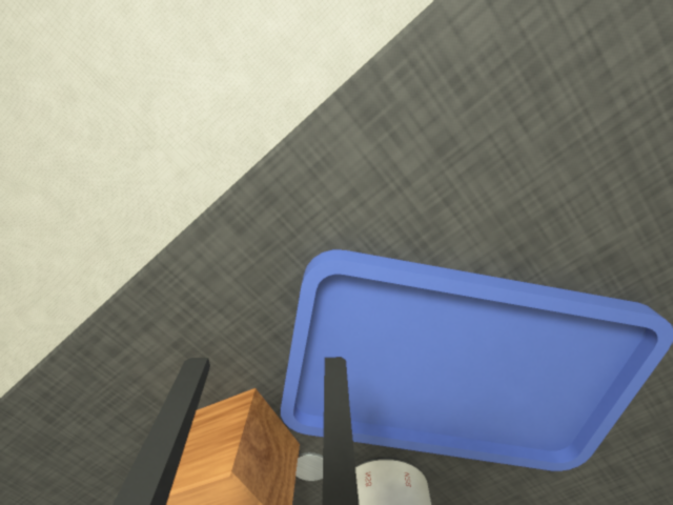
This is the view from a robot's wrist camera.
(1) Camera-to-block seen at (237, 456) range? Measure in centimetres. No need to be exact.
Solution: The distance from the camera to the block seen at (237, 456) comes out to 17 centimeters.
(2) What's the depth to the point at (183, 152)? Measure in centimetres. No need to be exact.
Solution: In this image, the depth of the point at (183, 152) is roughly 108 centimeters.
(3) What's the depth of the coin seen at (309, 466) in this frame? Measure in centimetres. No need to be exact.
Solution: The coin seen at (309, 466) lies at roughly 23 centimeters from the camera.
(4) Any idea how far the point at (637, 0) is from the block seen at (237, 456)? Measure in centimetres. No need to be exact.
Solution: Taking depth into account, the point at (637, 0) and the block seen at (237, 456) are 24 centimeters apart.
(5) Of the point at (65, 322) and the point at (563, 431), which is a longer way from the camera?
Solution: Measured from the camera, the farther of the point at (65, 322) and the point at (563, 431) is the point at (65, 322).
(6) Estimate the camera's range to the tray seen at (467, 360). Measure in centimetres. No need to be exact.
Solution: The camera sees the tray seen at (467, 360) at a depth of 19 centimeters.
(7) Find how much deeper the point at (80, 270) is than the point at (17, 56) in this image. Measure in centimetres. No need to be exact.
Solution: The point at (80, 270) is farther from the camera than the point at (17, 56) by 28 centimeters.
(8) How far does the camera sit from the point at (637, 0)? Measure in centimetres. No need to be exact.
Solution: The point at (637, 0) appears at a camera distance of 13 centimeters.
